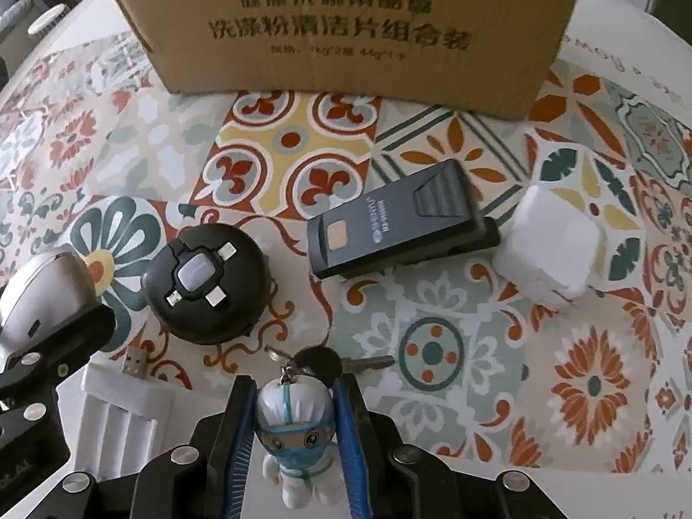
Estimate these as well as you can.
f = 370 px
Scanning the photo from the right edge inward, does the white cube charger at pixel 553,254 show up earlier than the round black multi-plug adapter? Yes.
If this photo were rotated 90 degrees counterclockwise, would the round black multi-plug adapter end up above or below the white cube charger at pixel 553,254? Below.
Were the battery charger at pixel 124,419 exchanged with an item placed at the very middle of the picture, in which direction, right or left, would the item be carried? Left.
With y measured downward from the top of the image, whose center has the higher y number, the battery charger at pixel 124,419 or the round black multi-plug adapter? The battery charger.
